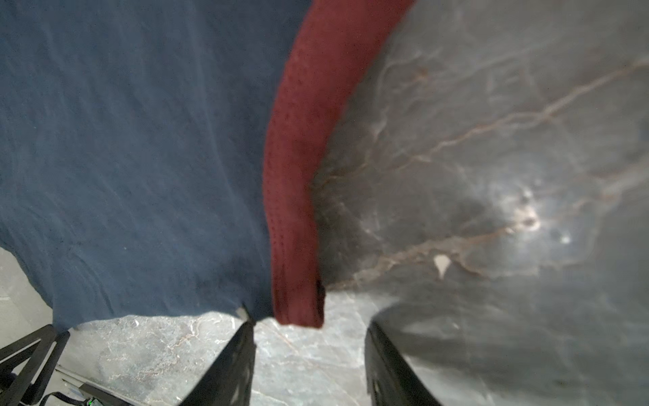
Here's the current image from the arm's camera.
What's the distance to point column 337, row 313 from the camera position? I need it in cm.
9.9 centimeters.

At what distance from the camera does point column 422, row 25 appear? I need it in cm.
5.5 centimeters.

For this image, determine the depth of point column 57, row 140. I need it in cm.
12.3 centimeters.

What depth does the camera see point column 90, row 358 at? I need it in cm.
34.4 centimeters.

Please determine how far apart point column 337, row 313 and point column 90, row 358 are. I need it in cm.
45.9 centimeters.

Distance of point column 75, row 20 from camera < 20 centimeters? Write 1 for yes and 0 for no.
1

